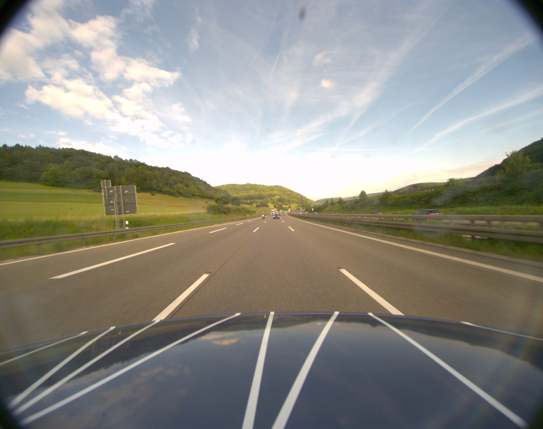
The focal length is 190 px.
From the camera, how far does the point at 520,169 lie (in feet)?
115

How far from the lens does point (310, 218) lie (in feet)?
123

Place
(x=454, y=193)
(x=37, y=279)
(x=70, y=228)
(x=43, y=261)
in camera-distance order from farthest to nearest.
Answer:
(x=454, y=193) → (x=70, y=228) → (x=43, y=261) → (x=37, y=279)

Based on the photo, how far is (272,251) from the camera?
8429mm

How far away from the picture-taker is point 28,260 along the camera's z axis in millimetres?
7914

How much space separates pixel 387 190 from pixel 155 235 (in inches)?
3058

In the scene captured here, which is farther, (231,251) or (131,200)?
(131,200)

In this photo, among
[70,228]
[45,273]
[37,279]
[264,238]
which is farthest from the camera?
[70,228]

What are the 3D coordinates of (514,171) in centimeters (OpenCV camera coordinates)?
(4528, -846, 3572)

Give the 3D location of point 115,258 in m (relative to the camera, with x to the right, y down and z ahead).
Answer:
(-6.44, 1.71, 7.84)

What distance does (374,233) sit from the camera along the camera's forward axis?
42.6 feet

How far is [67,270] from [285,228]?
53.1 feet

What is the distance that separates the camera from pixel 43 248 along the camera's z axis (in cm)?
1000

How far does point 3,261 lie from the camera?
25.0 feet

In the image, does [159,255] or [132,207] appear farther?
[132,207]

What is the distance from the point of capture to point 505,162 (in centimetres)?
3661

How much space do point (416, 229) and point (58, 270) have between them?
1450cm

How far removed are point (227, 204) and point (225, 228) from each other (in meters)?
40.1

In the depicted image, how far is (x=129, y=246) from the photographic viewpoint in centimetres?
1080

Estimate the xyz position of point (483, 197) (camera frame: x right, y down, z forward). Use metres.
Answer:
(43.92, -3.91, 39.62)

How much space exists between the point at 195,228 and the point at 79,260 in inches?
653

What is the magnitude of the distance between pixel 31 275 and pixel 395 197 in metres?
80.9

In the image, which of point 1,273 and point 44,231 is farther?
point 44,231
